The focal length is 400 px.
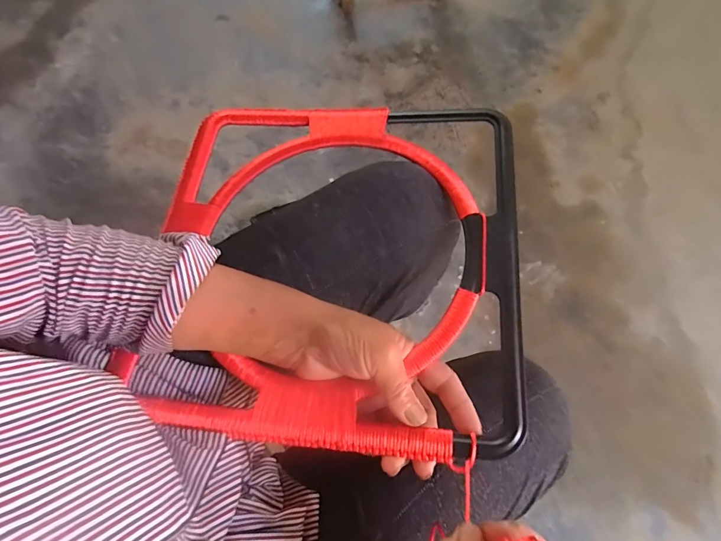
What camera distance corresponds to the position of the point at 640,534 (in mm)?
637

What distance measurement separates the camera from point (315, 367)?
1.041 ft

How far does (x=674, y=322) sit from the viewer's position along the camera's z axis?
75.4 centimetres

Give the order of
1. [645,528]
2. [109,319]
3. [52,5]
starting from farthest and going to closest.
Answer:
[52,5]
[645,528]
[109,319]

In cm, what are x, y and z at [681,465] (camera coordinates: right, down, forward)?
(53.2, 32.4, 67.0)

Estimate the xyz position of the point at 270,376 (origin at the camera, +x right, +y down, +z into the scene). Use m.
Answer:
(-0.073, 0.085, 0.325)

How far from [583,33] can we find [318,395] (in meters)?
1.108

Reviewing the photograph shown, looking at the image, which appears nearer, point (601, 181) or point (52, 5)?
point (601, 181)

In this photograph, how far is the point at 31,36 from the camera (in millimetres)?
1040

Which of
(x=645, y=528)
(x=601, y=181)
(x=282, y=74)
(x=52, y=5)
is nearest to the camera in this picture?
(x=645, y=528)

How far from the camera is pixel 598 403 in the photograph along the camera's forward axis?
2.338 ft

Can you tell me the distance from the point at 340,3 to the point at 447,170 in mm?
844

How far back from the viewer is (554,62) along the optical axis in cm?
95.8

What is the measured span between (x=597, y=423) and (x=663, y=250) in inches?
14.76

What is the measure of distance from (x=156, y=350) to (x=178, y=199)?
6.45 inches

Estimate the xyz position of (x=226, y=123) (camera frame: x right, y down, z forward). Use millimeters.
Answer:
(-151, -165, 453)

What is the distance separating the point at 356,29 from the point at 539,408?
38.70 inches

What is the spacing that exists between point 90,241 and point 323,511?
0.273 m

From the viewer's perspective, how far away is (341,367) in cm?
30.1

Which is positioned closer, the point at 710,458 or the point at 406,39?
the point at 710,458

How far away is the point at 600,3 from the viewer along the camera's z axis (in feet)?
3.317

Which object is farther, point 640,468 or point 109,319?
point 640,468

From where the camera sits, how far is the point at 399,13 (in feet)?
3.299
